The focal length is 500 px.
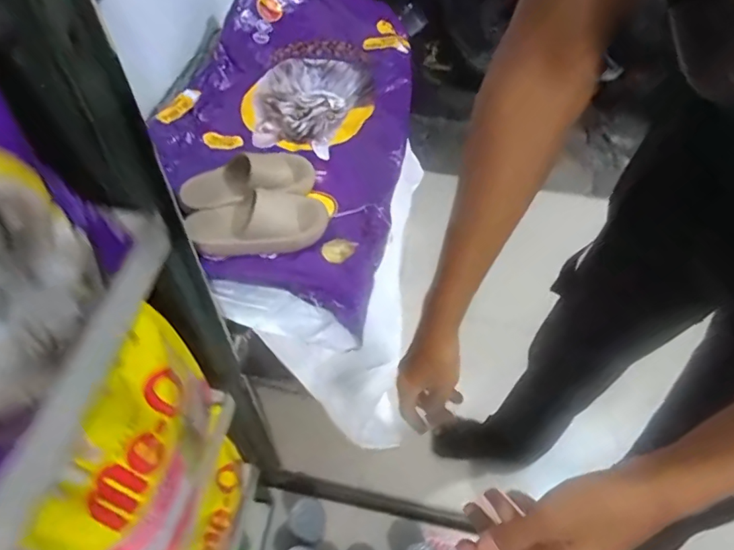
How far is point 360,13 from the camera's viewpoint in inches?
48.12

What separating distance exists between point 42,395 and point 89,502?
0.166 meters

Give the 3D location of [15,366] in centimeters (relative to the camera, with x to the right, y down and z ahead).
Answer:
(-15.4, 4.0, 21.7)

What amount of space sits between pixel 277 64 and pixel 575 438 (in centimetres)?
111.7

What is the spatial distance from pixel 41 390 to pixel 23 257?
2.48 inches

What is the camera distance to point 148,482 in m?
0.391

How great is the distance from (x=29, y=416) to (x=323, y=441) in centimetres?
103.5

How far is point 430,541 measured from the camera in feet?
3.411

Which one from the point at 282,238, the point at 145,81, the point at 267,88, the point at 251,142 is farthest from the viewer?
the point at 145,81

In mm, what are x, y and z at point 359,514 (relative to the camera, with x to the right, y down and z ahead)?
(-17, 529, 1104)

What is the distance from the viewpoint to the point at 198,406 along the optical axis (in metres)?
0.517

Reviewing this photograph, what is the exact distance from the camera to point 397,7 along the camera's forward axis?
1.859 m

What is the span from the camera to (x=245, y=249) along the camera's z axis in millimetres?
854

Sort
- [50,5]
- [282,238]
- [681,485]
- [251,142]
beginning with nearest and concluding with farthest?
[50,5] < [681,485] < [282,238] < [251,142]

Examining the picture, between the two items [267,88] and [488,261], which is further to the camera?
[267,88]

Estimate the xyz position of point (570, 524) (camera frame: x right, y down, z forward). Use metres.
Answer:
(0.141, 0.173, 0.351)

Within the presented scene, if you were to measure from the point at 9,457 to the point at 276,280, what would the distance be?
2.005ft

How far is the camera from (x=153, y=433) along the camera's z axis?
401 millimetres

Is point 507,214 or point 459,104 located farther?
point 459,104

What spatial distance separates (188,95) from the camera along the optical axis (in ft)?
3.679

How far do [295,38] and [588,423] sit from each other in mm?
1146

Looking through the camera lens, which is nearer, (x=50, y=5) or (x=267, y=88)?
(x=50, y=5)

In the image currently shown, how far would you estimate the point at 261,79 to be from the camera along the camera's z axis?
115.7 centimetres
